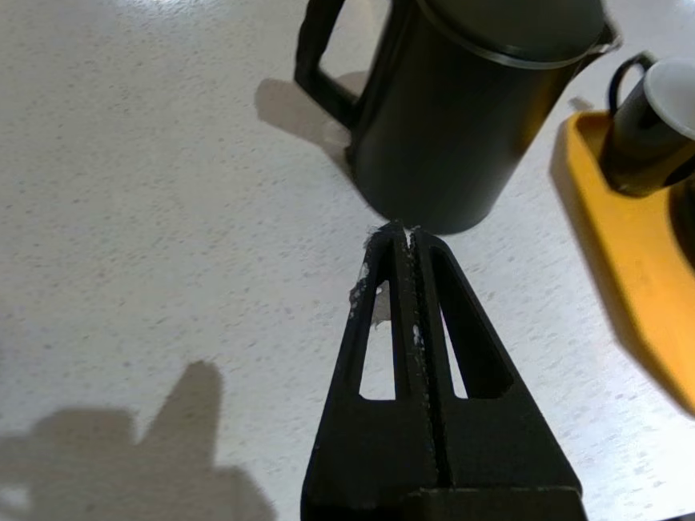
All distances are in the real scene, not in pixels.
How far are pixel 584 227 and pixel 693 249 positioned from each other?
98mm

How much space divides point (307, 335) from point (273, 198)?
0.119 meters

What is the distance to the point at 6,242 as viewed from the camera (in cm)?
37.7

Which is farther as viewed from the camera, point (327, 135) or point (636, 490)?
point (327, 135)

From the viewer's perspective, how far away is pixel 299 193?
429 mm

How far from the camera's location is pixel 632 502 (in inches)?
14.09

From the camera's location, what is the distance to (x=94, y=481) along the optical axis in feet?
1.044

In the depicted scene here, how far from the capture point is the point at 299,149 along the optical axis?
1.468 feet

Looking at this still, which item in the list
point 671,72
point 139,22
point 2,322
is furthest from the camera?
point 139,22

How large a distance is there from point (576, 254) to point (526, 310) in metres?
0.077

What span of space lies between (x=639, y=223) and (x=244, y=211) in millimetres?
352

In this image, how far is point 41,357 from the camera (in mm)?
346

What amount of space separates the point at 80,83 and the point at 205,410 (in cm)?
29.6

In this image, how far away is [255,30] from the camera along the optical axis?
499 mm

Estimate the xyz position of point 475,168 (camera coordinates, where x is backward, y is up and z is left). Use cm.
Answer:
(-35.3, 6.3, -8.7)

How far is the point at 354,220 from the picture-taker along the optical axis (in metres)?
0.426

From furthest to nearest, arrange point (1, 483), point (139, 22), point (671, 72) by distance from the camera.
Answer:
point (139, 22), point (671, 72), point (1, 483)

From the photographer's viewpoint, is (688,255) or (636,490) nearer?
(636,490)

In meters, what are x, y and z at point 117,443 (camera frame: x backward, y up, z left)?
(-0.329, -0.116, 0.145)

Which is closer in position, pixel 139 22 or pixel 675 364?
pixel 675 364

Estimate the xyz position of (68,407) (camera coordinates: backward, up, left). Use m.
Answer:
(-0.335, -0.095, 0.179)

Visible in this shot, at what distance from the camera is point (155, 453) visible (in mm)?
330

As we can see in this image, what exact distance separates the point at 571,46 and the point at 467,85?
0.059 m
